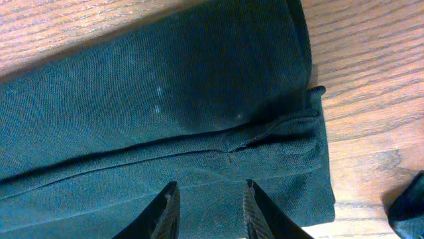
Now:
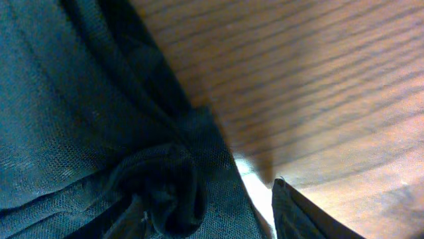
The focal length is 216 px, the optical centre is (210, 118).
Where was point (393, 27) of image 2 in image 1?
[409, 35]
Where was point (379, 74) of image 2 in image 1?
[393, 67]
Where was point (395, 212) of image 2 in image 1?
[387, 167]
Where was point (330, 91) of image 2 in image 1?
[357, 76]
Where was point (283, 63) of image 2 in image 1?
[328, 53]
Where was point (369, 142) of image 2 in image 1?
[377, 115]
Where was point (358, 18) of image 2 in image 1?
[386, 27]
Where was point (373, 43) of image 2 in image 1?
[393, 45]
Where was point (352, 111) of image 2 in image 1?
[369, 91]
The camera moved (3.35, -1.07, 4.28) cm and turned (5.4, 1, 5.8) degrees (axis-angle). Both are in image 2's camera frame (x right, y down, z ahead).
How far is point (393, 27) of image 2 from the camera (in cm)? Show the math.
Same point in image 1: (409, 35)
Lens distortion: small
Corrected for the turn = (409, 35) rotated by (-5.4, -1, -5.8) degrees = (388, 40)
Parallax in y = 40 − 27 = 13 px
Pixels from centre = 40 − 118 = -78 px
Depth = (focal length × move down − pixels from centre × move ahead) ÷ parallax = (216 × (-1.07) − (-78) × 4.28) ÷ 13 = (-231.12 − (-333.84)) ÷ 13 = 102.72 ÷ 13 = 7.9 cm
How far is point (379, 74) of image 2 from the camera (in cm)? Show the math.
Same point in image 1: (393, 67)
Lens distortion: small
Corrected for the turn = (393, 67) rotated by (-5.4, -1, -5.8) degrees = (378, 71)
Parallax in y = 71 − 74 = -3 px, too small to triangulate
Estimated depth ≈ 8.6 cm
